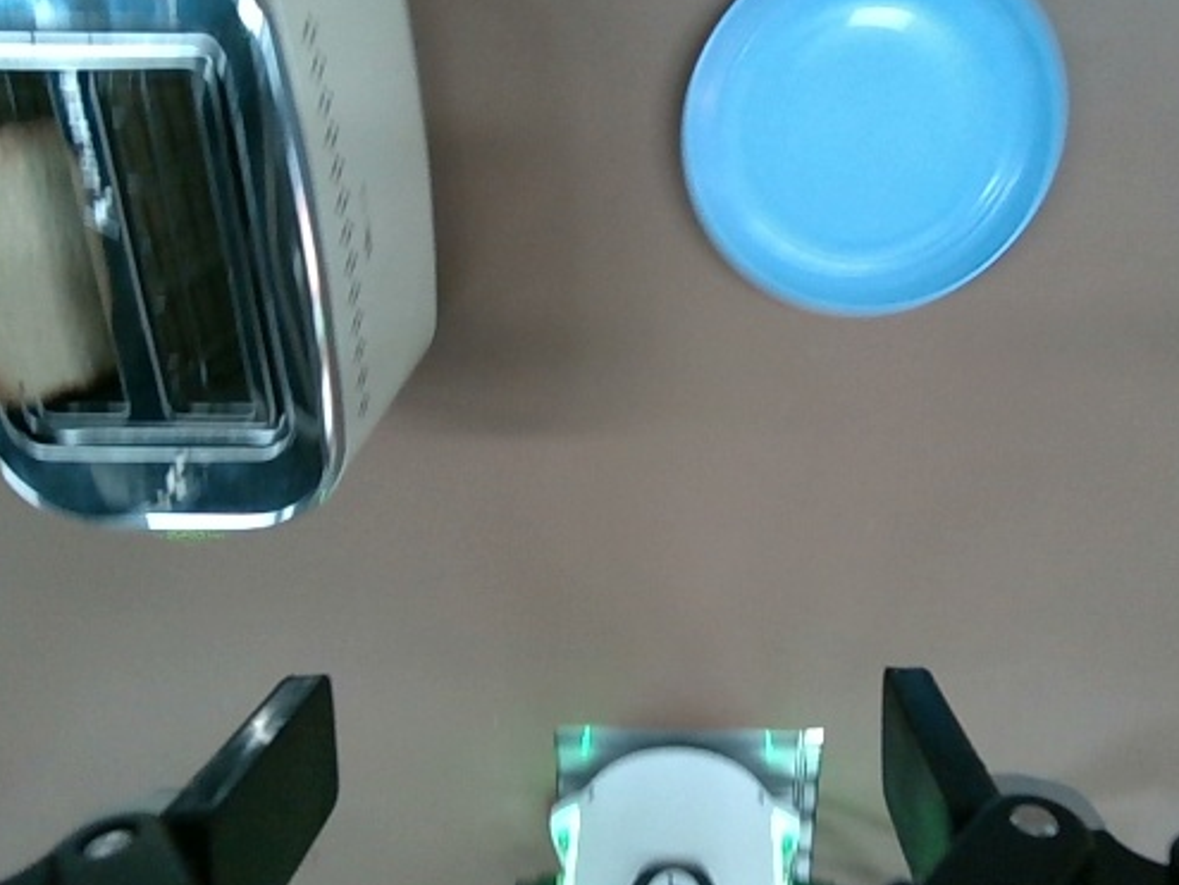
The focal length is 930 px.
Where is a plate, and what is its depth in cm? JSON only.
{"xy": [874, 115], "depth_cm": 49.8}
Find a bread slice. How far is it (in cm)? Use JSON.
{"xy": [5, 282], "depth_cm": 33.3}
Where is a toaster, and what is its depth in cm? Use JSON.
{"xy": [218, 56], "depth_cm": 32.1}
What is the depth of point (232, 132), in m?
0.33
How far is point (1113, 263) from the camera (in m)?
0.54
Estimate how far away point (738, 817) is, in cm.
65.3
